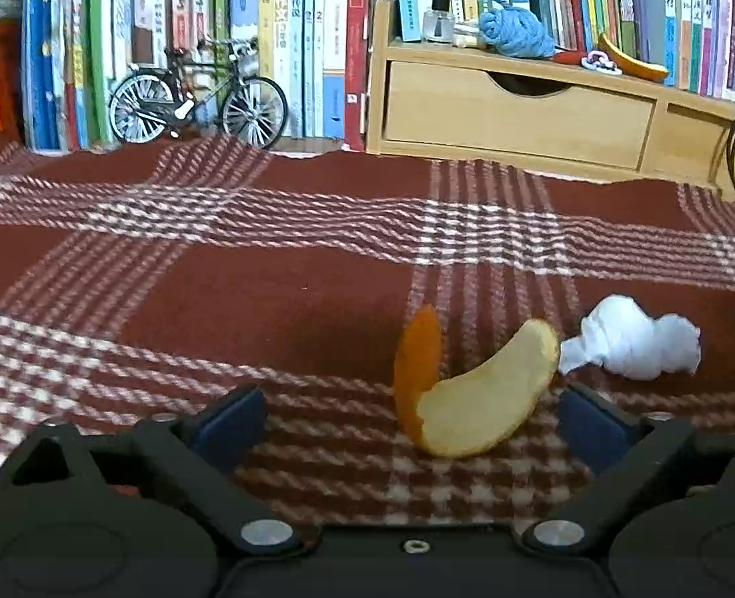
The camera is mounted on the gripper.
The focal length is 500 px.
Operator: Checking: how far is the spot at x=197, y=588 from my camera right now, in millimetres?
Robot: 52 mm
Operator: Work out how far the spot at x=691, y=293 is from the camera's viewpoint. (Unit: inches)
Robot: 9.3 in
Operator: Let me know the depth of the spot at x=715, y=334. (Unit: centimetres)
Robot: 20.9 cm
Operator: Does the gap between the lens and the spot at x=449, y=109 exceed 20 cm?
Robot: Yes
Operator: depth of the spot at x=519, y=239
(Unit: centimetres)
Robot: 27.7 cm
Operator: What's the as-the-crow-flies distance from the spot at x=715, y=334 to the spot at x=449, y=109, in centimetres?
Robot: 27.4 cm
